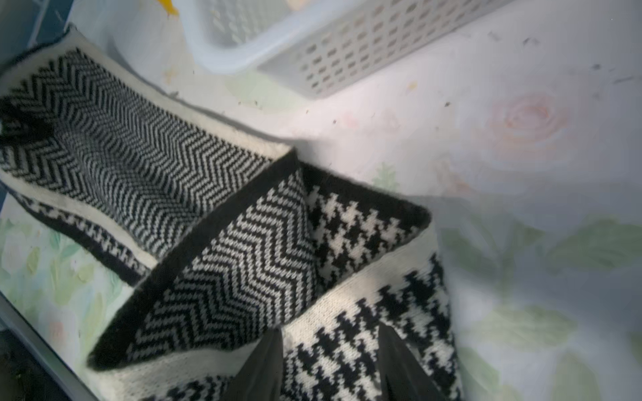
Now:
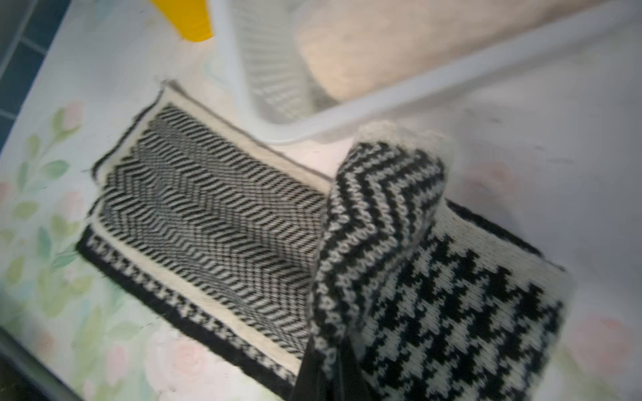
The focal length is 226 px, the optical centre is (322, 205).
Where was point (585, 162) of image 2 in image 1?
out of view
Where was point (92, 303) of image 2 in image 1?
[94, 291]
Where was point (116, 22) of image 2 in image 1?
[110, 9]
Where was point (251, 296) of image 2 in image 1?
hidden
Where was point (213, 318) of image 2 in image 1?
hidden
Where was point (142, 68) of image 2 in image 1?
[133, 50]
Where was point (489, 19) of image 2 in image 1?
out of view
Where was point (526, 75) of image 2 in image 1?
out of view
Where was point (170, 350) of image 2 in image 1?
hidden
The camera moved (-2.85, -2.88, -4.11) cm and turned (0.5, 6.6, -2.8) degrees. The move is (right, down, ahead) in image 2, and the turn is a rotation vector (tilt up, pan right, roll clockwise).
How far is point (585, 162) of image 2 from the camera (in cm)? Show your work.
In image 1: out of view, so can't triangulate
Depth ≈ 20.6 cm
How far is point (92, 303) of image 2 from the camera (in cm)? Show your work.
In image 1: (94, 291)
Lens distortion: small, but non-square pixels can throw off triangulation
Depth ≈ 29.1 cm
